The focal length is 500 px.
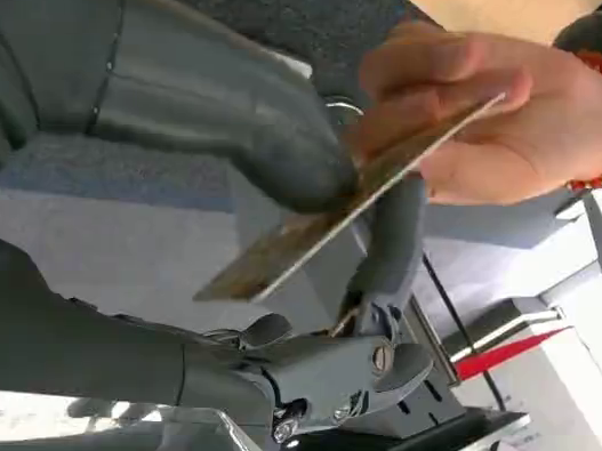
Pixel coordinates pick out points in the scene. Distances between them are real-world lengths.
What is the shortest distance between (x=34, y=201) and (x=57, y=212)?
8.3 centimetres

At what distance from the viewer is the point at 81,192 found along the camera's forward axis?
4.897 feet

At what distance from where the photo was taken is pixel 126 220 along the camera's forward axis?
5.506ft

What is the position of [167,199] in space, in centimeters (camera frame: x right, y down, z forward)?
(-43.6, -8.5, 165.6)

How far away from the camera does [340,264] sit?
107.8 cm

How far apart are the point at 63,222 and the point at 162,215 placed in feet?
1.005

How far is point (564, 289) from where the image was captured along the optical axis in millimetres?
5141

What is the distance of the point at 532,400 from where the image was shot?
478.6 cm

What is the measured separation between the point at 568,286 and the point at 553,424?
4.701ft

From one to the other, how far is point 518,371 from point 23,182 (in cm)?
488.9

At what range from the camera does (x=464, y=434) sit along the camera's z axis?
858 mm

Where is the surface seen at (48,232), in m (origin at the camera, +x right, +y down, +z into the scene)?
(-0.783, 0.022, 1.581)

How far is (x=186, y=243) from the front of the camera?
1.921 m

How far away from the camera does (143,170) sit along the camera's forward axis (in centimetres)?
151.0

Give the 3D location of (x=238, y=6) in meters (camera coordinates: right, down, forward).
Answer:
(-0.144, -0.512, 1.173)

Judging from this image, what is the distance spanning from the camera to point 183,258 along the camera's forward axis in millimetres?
1992
